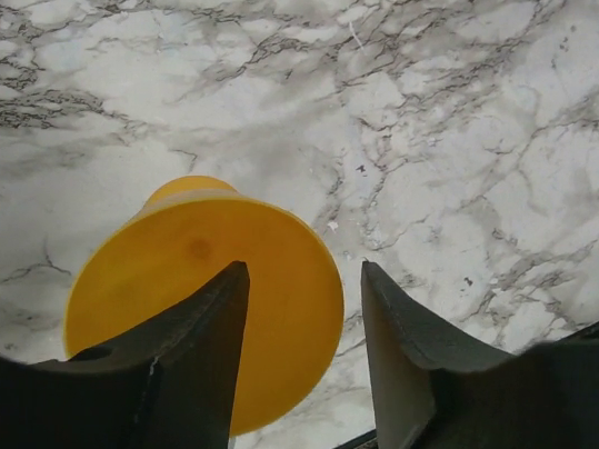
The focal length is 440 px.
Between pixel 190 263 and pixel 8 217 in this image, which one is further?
pixel 8 217

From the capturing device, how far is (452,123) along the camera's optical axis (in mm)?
334

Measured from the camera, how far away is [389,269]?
1.113 ft

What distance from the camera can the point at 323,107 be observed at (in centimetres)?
30.6

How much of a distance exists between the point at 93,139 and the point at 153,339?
22.5cm

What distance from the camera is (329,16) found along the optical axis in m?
0.297

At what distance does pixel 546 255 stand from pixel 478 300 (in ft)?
0.259

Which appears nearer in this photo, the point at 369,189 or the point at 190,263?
the point at 190,263

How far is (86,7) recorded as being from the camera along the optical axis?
0.854 feet

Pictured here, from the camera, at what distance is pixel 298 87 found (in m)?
0.299

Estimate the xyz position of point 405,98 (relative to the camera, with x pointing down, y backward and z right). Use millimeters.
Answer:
(-95, -320, 79)

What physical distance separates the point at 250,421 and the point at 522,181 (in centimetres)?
31.4

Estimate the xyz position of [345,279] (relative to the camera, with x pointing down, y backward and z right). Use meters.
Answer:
(0.042, -0.331, 0.035)

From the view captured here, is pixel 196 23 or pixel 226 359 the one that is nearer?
pixel 226 359

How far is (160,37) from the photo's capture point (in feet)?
0.895

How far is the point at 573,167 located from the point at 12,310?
1.456 feet

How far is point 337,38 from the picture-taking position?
30.1 cm
